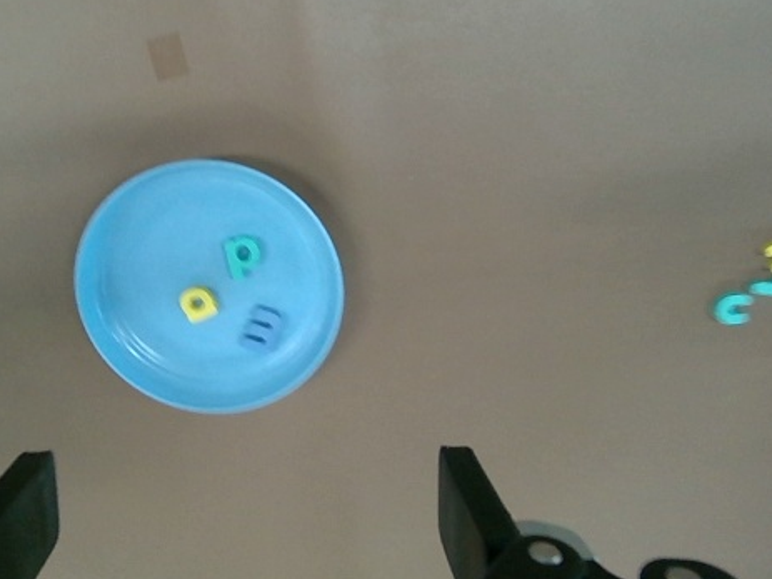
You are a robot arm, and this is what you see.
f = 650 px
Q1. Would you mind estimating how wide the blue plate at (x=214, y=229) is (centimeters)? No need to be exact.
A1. Close to 20 cm.

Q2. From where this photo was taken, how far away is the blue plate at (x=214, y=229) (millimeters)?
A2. I'd estimate 482 mm.

